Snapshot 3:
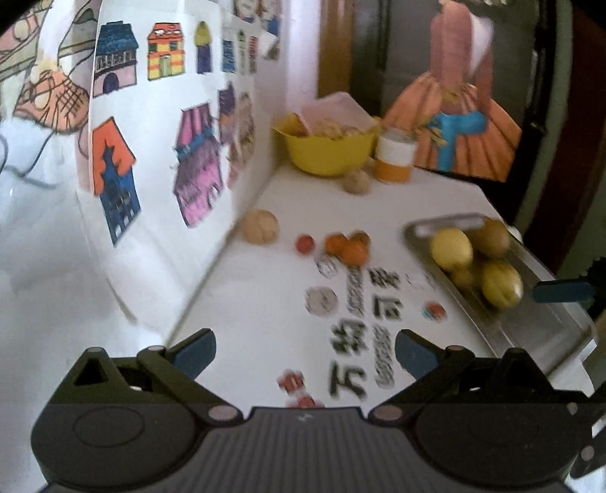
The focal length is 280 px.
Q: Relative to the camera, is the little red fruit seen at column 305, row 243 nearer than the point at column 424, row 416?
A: no
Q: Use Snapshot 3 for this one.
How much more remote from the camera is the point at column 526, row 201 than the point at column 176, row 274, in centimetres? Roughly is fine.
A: 69
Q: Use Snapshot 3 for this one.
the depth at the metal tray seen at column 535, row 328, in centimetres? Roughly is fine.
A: 25
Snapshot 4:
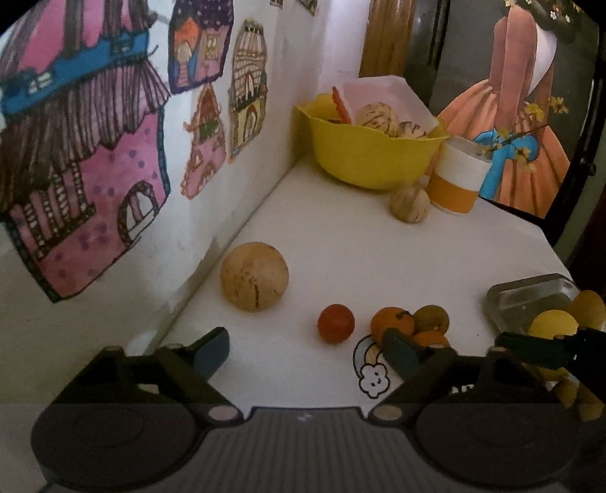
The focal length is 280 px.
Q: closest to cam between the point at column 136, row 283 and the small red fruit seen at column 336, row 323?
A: point at column 136, row 283
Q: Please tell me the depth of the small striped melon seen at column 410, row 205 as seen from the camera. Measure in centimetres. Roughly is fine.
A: 30
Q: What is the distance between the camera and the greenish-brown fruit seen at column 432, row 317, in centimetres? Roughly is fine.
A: 17
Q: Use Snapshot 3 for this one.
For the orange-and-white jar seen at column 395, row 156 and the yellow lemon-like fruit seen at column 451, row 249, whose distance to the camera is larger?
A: orange-and-white jar
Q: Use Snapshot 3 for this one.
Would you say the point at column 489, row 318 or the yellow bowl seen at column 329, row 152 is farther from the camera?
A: yellow bowl seen at column 329, row 152
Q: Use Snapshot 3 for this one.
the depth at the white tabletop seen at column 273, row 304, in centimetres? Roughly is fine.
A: 29
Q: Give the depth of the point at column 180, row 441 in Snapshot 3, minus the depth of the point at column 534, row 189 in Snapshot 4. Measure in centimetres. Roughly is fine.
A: -62
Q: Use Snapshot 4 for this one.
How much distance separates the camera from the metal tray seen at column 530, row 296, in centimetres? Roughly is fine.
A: 23
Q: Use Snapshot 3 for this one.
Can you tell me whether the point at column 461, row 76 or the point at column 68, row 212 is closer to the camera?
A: point at column 68, row 212
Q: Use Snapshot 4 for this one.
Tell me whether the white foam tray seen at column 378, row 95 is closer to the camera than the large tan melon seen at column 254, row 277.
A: no
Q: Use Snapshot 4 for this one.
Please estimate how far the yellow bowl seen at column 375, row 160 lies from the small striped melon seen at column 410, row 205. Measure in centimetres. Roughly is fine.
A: 7
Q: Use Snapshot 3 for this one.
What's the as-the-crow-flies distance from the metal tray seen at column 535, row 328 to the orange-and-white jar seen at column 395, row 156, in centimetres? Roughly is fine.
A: 39
